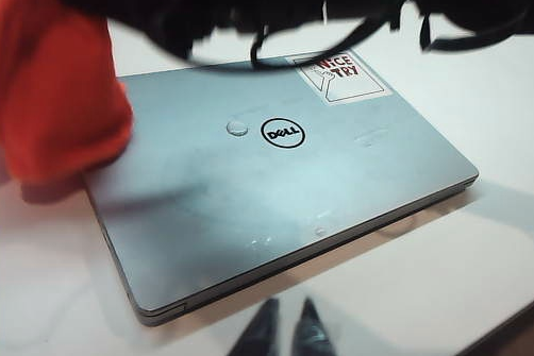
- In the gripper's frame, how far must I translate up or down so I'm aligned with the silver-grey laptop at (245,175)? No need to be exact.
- Down by 15 centimetres.
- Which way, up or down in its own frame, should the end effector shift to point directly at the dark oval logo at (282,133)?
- Down.
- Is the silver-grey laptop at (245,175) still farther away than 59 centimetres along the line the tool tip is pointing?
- Nope.
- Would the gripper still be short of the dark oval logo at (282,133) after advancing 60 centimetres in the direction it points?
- Nope.
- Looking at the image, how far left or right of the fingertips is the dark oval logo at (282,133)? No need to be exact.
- Left by 4 centimetres.
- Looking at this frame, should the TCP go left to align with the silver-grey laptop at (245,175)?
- Yep.
